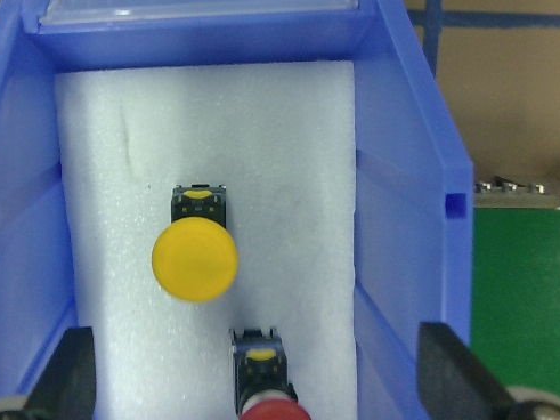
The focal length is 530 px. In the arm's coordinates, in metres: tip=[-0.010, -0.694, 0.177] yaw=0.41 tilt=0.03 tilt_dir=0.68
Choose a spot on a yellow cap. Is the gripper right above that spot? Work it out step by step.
Yellow cap: pixel (193, 253)
Spot straight below the gripper: (235, 260)
Error right in the picture ~ -0.018 m
Error up in the picture ~ 0.004 m
Picture right, in the arm's axes = (cos(yaw), sin(yaw)) = (cos(0.41), sin(0.41)) = (0.917, 0.399)
Picture up, in the arm's axes = (-sin(yaw), cos(yaw)) = (-0.399, 0.917)
Move = error right * picture right + error up * picture up = -0.018 * (0.917, 0.399) + 0.004 * (-0.399, 0.917) = (-0.018, -0.004) m
New position = tip + move = (-0.010, -0.694) + (-0.018, -0.004) = (-0.028, -0.698) m
Distance to move = sqrt((-0.018)**2 + (-0.004)**2) = 0.018 m
Lined up (within 0.02 m)? 0.018 < 0.02, so yes
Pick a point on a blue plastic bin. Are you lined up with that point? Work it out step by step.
Blue plastic bin: pixel (338, 9)
Spot straight below the gripper: (235, 260)
Error right in the picture ~ 0.056 m
Error up in the picture ~ 0.113 m
Picture right, in the arm's axes = (cos(yaw), sin(yaw)) = (cos(0.41), sin(0.41)) = (0.917, 0.399)
Picture up, in the arm's axes = (-sin(yaw), cos(yaw)) = (-0.399, 0.917)
Move = error right * picture right + error up * picture up = 0.056 * (0.917, 0.399) + 0.113 * (-0.399, 0.917) = (0.006, 0.126) m
New position = tip + move = (-0.010, -0.694) + (0.006, 0.126) = (-0.004, -0.568) m
Distance to move = sqrt(0.006**2 + 0.126**2) = 0.126 m
Lined up (within 0.02 m)? 0.126 >= 0.02, so no
